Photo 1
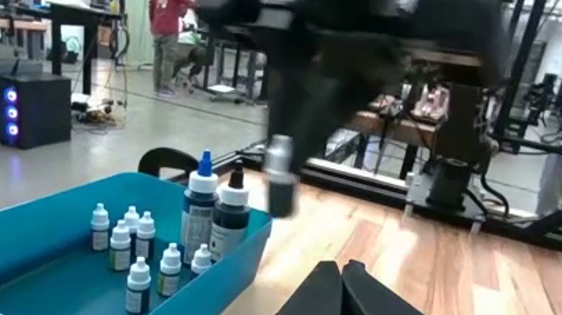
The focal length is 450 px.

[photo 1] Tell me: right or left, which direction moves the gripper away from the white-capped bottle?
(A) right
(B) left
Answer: A
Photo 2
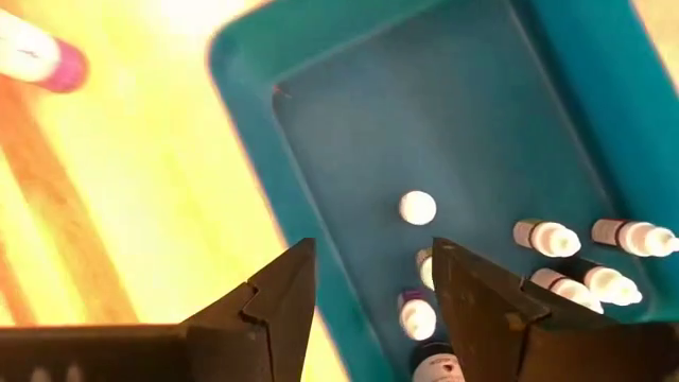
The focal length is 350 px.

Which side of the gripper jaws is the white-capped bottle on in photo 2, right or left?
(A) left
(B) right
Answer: B
